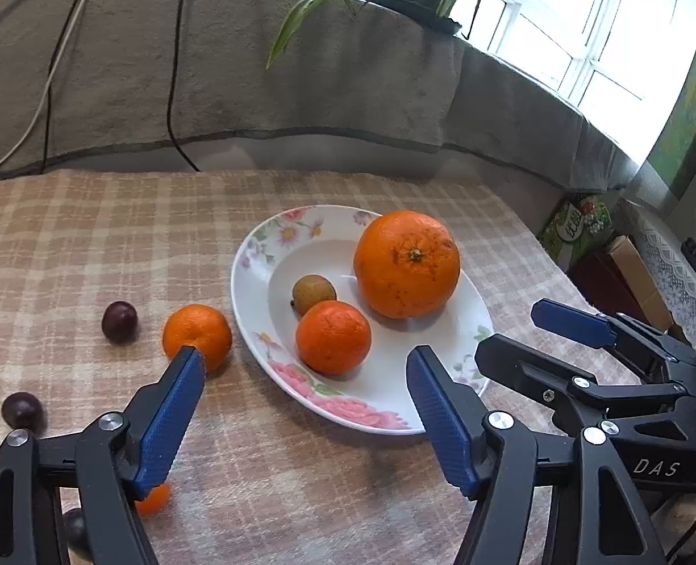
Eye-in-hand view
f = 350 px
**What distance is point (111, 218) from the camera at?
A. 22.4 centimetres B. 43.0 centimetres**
A. 22.4 centimetres

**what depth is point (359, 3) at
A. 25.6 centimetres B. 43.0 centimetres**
A. 25.6 centimetres

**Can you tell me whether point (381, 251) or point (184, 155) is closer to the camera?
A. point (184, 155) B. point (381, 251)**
B. point (381, 251)

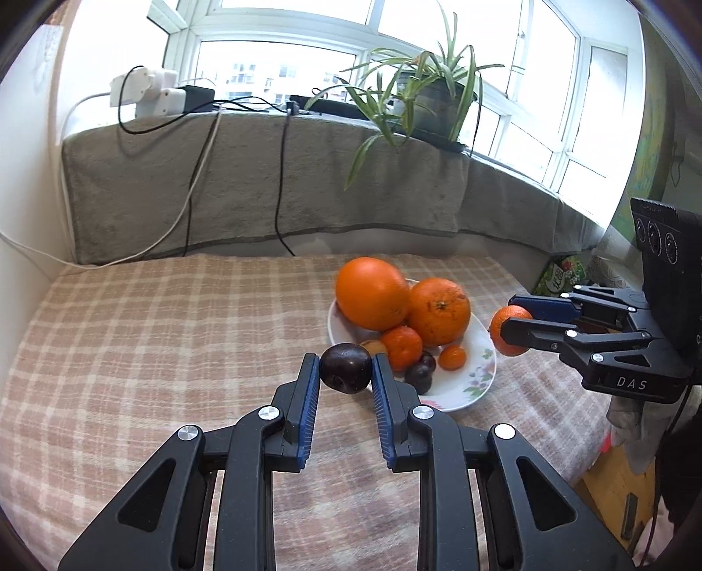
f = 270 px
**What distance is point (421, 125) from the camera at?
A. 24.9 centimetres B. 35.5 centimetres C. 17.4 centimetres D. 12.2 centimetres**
B. 35.5 centimetres

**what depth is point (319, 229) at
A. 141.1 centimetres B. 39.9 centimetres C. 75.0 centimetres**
B. 39.9 centimetres

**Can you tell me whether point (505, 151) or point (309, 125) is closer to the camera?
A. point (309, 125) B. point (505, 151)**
A. point (309, 125)

